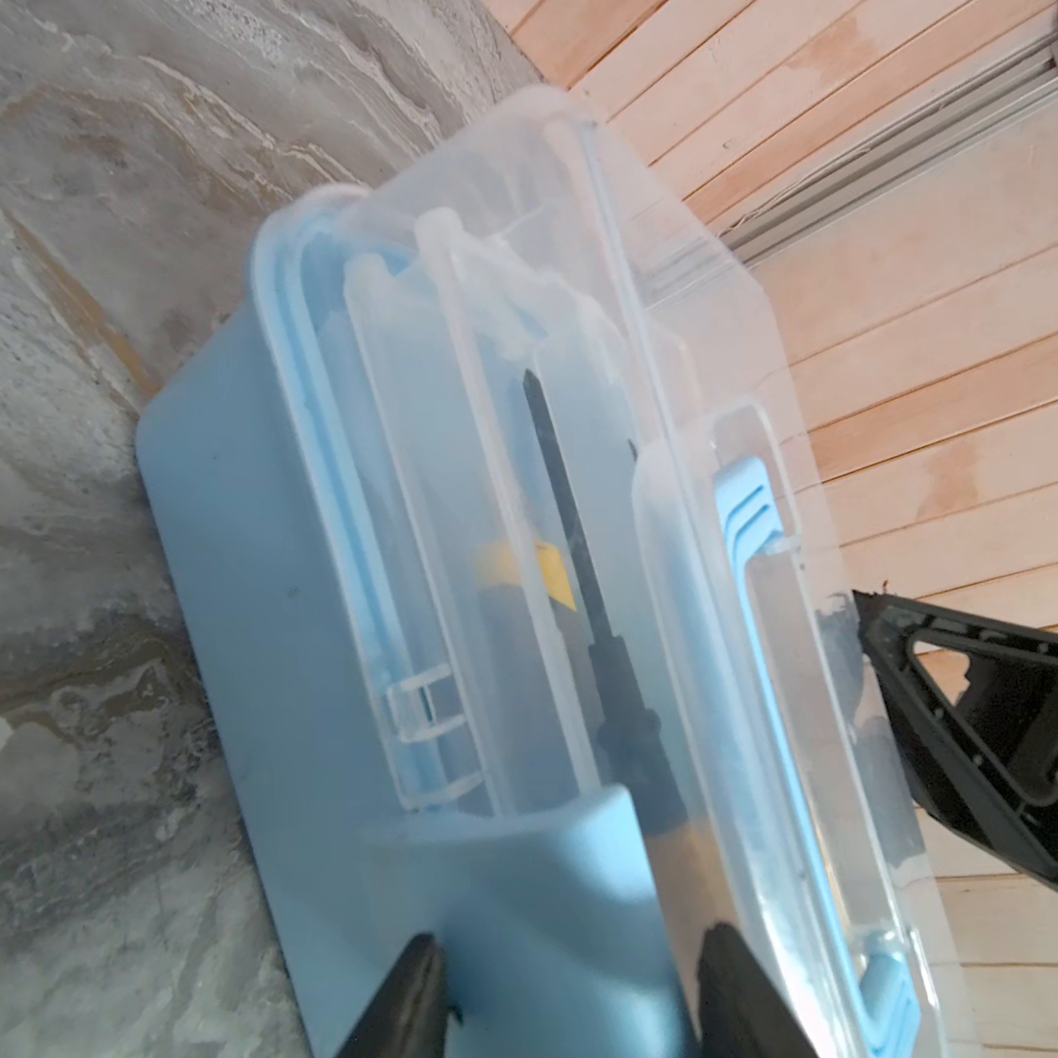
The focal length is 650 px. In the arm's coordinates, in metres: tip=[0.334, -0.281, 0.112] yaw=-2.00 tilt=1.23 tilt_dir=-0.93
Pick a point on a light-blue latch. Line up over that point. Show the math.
Light-blue latch: pixel (544, 879)
Where the gripper would land: (566, 970)
Error right in the image ~ -0.013 m
Error up in the image ~ 0.011 m
Image right, in the arm's axes = (cos(yaw), sin(yaw)) = (cos(-2.00), sin(-2.00)) = (-0.416, -0.909)
Image up, in the arm's axes = (-sin(yaw), cos(yaw)) = (0.909, -0.416)
Move = error right * image right + error up * image up = -0.013 * (-0.416, -0.909) + 0.011 * (0.909, -0.416) = (0.015, 0.007) m
New position = tip + move = (0.334, -0.281) + (0.015, 0.007) = (0.349, -0.274) m
Length of the move = sqrt(0.015**2 + 0.007**2) = 0.017 m
Lined up to begin with (within 0.02 m)? 0.017 < 0.02, so yes
